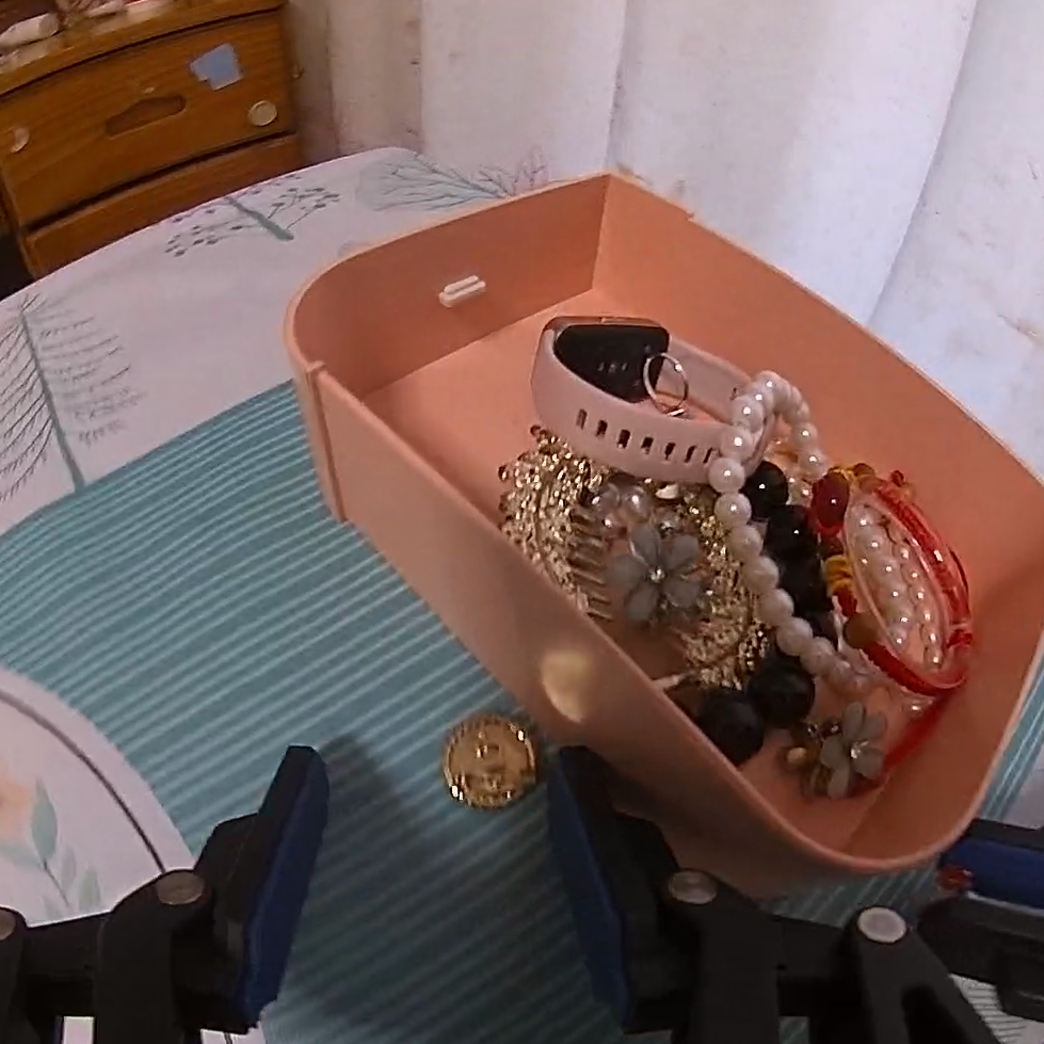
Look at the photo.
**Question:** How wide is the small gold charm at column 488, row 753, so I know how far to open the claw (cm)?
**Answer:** 1.9 centimetres

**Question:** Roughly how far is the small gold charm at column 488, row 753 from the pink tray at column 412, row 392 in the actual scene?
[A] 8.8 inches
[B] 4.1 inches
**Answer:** [B]

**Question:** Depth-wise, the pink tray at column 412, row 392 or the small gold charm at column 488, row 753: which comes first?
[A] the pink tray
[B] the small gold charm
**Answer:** [B]

